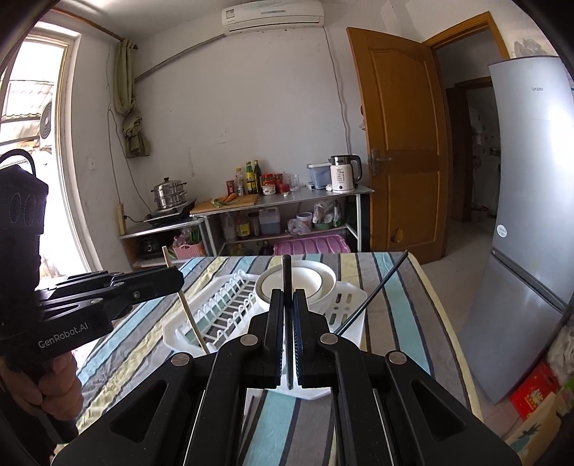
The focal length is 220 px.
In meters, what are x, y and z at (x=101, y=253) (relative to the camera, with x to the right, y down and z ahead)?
(-1.270, 0.088, 1.132)

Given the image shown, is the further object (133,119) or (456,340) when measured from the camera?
(133,119)

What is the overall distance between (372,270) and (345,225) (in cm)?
121.5

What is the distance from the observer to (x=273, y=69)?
1394 mm

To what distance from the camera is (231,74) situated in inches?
54.88

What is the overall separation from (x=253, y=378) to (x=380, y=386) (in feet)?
0.148

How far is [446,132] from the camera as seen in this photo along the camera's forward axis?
1.260 m

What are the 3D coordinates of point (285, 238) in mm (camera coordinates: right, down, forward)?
(1, -19, 1773)

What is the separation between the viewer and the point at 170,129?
1.532 meters

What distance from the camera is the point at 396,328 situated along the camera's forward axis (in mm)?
352

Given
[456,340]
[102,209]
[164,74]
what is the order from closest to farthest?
[456,340]
[102,209]
[164,74]

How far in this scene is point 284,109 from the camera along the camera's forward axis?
5.036 ft

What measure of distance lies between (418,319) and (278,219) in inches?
55.84

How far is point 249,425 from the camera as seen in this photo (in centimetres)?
22.1

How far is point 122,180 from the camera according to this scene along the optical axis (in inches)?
53.31

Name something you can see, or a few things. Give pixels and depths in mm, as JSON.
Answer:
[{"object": "counter", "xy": [391, 287], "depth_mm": 468}, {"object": "black chopstick", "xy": [287, 287], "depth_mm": 118}]

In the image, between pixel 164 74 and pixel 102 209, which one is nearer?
pixel 102 209

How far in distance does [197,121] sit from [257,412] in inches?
75.40
